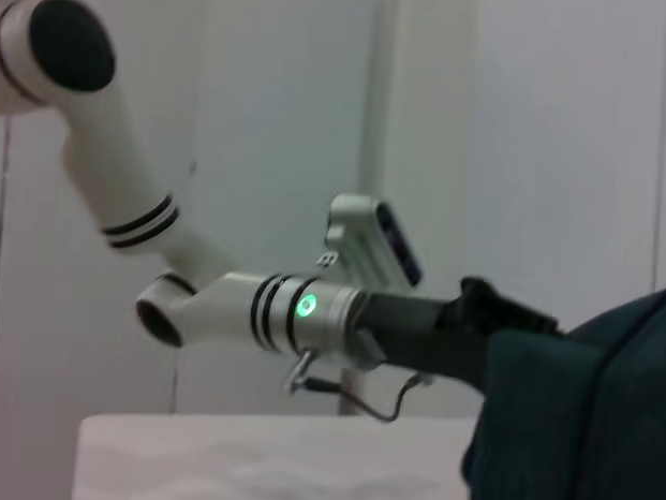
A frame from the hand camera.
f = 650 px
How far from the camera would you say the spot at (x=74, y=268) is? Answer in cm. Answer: Roughly 128.9 centimetres from the viewpoint.
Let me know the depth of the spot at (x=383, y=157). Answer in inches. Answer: Depth: 52.5 inches.
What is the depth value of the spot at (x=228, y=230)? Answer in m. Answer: Around 1.352 metres.
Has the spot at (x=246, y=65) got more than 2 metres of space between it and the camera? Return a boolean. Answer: False
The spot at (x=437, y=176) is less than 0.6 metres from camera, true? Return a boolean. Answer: False
